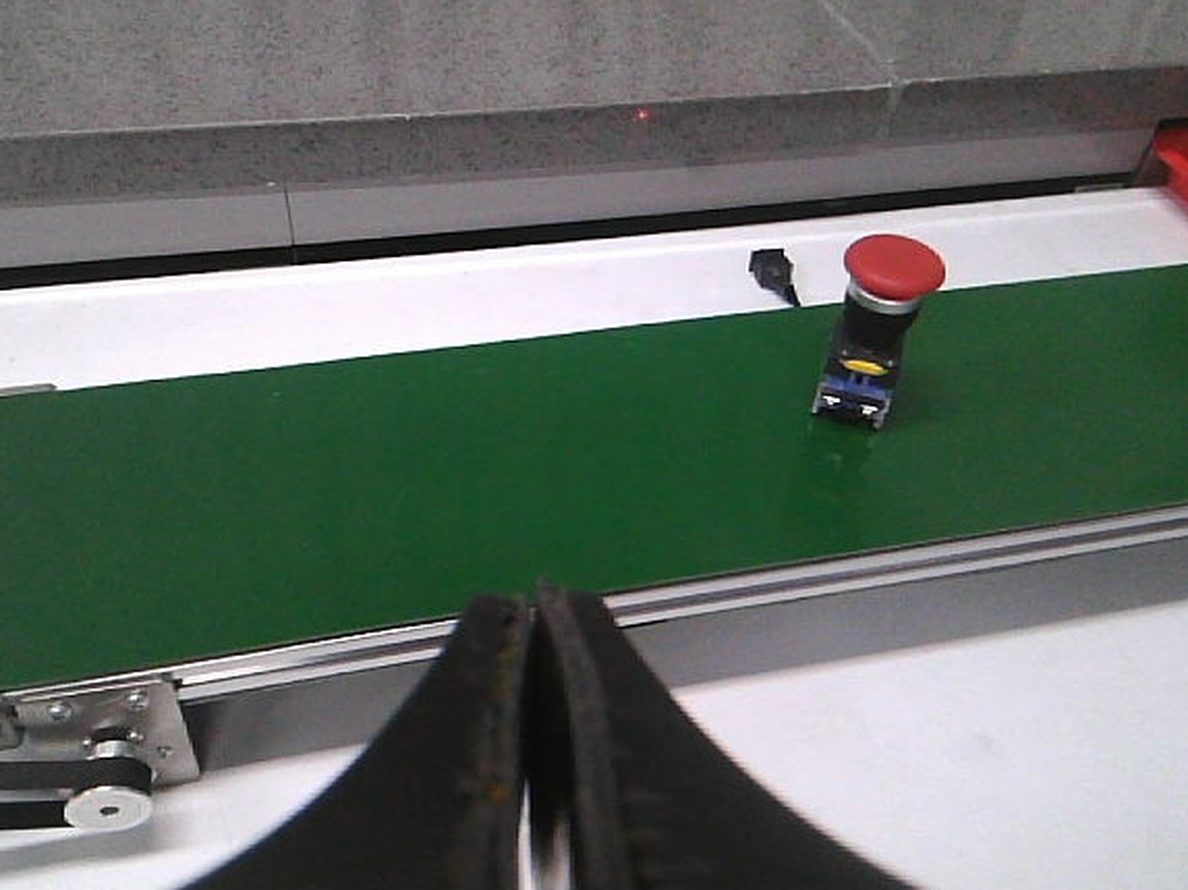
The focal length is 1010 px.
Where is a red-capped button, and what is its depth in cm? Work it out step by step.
Pixel: (892, 266)
Endpoints: (846, 267), (944, 267)
Size in the image = 944 - 846 = 98 px
True size ≈ 3.7 cm
Distance from the camera = focal length * true size / size in the image = 1010 * 3.7 / 98 = 38.1 cm
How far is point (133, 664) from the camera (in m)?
0.341
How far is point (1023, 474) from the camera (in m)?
0.416
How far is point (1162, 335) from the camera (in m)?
0.482
